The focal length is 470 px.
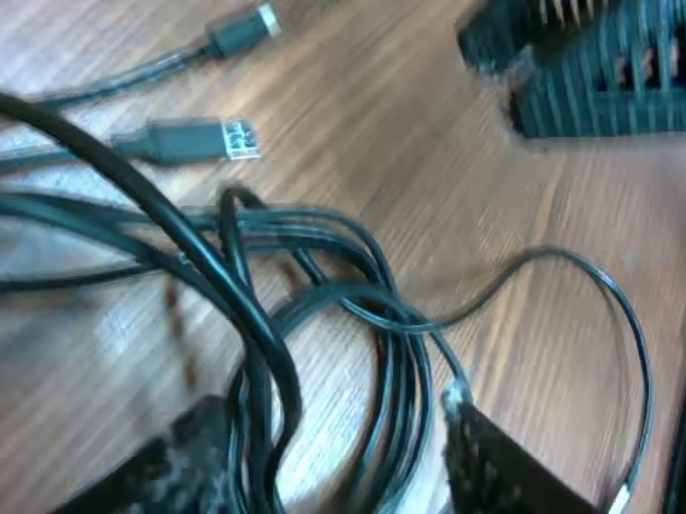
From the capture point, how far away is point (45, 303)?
13.7 cm

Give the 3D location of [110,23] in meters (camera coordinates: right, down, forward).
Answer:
(-0.080, -0.080, 0.158)

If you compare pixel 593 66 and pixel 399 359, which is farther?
pixel 399 359

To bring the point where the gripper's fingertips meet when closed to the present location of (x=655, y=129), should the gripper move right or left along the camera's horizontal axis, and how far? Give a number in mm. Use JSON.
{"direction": "right", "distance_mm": 71}

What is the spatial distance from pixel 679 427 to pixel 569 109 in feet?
1.119

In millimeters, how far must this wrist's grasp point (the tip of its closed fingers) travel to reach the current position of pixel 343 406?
96

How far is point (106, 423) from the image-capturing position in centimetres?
14.2

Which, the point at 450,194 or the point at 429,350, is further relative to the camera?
the point at 450,194

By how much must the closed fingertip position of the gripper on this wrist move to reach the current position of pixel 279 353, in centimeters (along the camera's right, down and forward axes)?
(-1.3, -1.2, 1.0)

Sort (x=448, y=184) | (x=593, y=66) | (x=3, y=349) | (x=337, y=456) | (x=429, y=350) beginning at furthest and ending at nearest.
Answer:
(x=448, y=184), (x=429, y=350), (x=337, y=456), (x=3, y=349), (x=593, y=66)

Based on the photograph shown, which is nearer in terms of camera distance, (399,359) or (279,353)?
(279,353)

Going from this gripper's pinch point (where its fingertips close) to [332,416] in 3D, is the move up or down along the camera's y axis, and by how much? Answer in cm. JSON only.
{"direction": "down", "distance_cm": 2.9}

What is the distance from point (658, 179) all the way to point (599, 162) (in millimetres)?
90

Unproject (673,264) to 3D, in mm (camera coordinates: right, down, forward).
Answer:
(264, 6, 366)

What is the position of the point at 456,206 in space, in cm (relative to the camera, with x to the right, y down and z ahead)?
(5.9, -2.6, 24.0)

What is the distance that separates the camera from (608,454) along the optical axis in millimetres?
283

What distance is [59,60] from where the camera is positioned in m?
0.148

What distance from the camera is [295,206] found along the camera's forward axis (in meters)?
0.188

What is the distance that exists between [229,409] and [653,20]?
0.159 m

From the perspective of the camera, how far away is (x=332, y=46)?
21.0 cm

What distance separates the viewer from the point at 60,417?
0.135 meters

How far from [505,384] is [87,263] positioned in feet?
0.662

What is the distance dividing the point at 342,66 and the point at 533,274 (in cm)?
15.7

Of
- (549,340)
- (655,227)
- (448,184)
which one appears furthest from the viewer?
(655,227)

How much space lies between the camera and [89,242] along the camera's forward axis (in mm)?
146

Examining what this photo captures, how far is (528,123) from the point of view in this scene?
4.11 inches

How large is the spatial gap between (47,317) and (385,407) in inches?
5.08
